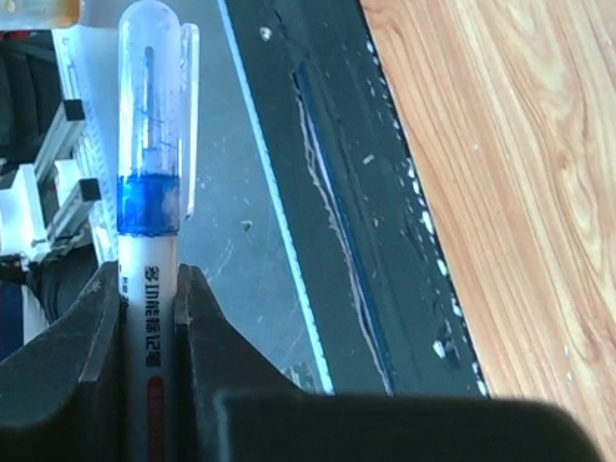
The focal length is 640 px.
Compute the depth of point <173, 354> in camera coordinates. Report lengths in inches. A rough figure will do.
Around 3 in
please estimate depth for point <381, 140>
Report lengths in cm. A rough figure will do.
Around 35 cm
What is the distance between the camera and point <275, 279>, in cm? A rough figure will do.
Around 45 cm
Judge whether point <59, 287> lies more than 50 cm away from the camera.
Yes
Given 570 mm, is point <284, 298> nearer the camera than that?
Yes
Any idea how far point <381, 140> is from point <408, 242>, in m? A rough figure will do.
Around 0.06 m
